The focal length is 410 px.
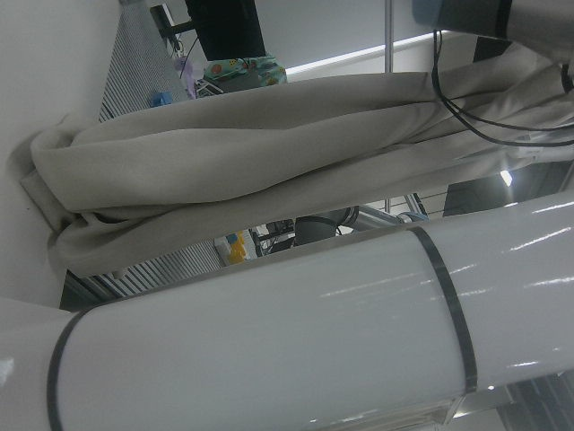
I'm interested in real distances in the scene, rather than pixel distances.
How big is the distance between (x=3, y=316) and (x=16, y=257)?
200 millimetres

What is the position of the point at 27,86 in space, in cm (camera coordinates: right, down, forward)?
(-41.7, -20.2, 65.8)

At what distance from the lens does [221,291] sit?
0.298 metres

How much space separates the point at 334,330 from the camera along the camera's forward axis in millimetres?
261

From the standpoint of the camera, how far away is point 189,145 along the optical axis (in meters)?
0.597

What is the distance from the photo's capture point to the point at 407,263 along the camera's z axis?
10.79 inches

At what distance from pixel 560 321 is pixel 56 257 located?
0.634 m

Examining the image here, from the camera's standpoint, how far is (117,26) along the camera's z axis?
1.141m

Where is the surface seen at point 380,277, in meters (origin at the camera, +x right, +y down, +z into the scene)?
(0.060, 0.042, 0.271)

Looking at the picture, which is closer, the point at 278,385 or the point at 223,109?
the point at 278,385

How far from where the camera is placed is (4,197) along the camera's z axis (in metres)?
0.545

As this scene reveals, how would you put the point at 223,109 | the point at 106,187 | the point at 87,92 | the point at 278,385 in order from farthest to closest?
the point at 87,92, the point at 223,109, the point at 106,187, the point at 278,385

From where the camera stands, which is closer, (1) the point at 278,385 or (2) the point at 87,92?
(1) the point at 278,385

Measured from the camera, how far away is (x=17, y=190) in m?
0.573

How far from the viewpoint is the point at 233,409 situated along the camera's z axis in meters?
0.262

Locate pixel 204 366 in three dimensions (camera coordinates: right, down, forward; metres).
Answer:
(-0.054, 0.097, 0.263)

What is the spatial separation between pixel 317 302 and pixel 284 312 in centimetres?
2.2

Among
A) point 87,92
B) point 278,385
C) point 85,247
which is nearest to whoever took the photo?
point 278,385

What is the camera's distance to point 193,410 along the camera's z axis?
10.26 inches

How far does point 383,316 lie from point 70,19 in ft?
3.036

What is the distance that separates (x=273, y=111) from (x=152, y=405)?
49.5 cm

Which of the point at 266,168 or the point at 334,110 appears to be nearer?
the point at 266,168

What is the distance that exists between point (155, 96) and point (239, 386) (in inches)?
48.69
